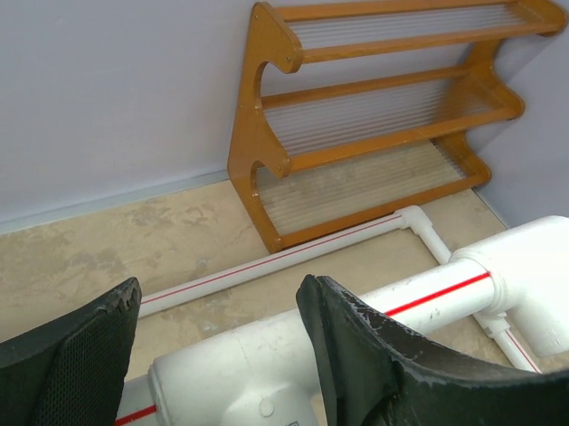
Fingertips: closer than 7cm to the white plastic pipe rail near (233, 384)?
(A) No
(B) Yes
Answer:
B
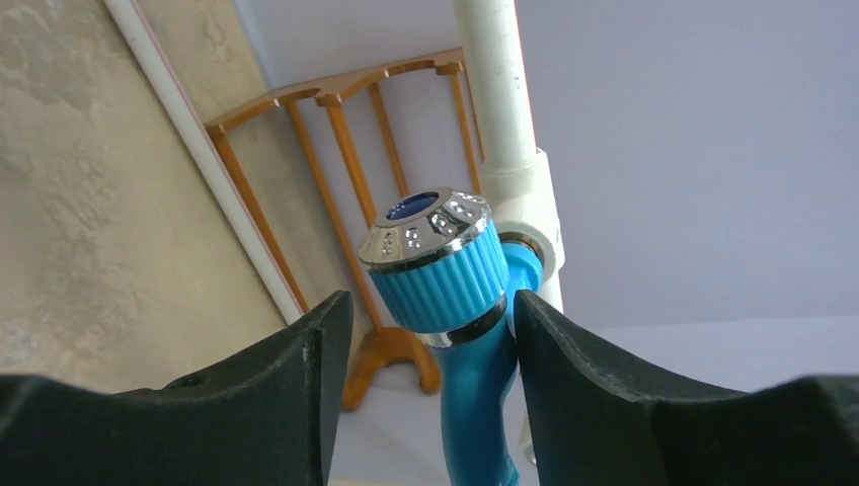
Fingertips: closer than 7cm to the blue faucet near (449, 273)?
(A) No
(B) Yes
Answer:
B
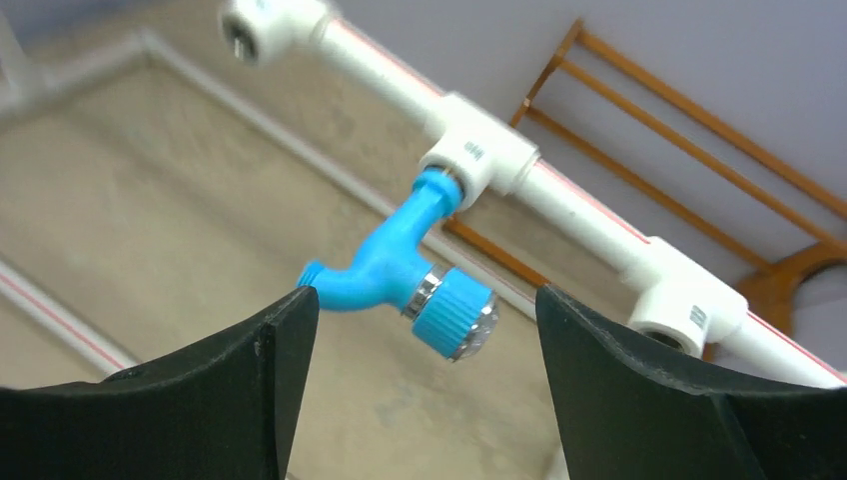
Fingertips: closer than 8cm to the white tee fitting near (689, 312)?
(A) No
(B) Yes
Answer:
A
